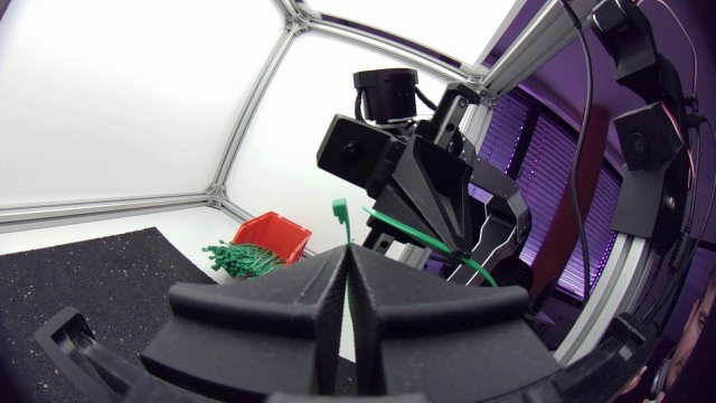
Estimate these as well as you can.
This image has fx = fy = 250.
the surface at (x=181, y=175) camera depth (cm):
69.4
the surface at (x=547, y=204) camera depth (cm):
216.0
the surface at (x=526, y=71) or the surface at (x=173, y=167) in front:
surface at (x=526, y=71)
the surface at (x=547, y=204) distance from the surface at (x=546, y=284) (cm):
119.3
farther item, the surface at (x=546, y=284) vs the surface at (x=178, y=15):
surface at (x=546, y=284)
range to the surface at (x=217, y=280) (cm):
47.3
